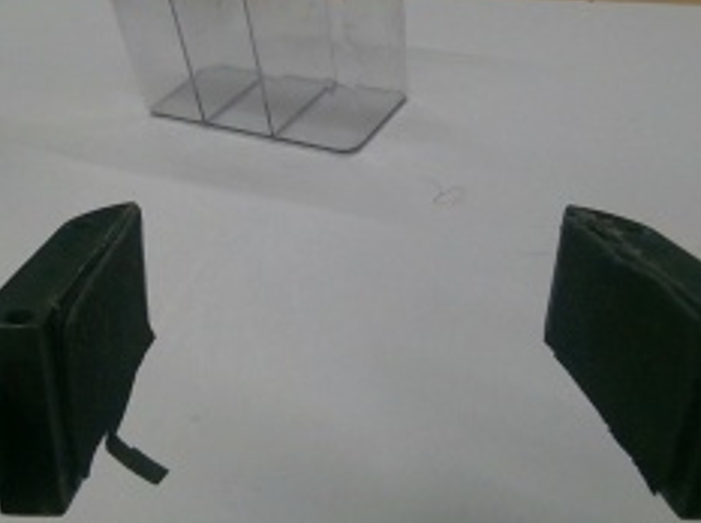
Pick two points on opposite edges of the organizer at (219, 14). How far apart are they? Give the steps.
Physical span ≈ 13.2 cm
Edges: (118, 18), (401, 8)
Apparent span = √((401 − 118)² + (18 − 8)²) = 283 px
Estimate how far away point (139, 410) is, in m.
0.197
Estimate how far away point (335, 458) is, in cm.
17.4
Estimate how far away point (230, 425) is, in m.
0.188
